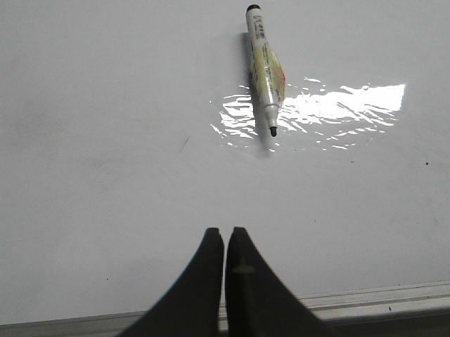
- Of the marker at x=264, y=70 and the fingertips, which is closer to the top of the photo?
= the marker at x=264, y=70
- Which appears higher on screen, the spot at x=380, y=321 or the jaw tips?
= the jaw tips
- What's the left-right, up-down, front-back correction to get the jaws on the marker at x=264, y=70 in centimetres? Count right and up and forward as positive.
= [3.5, 3.6, 19.9]
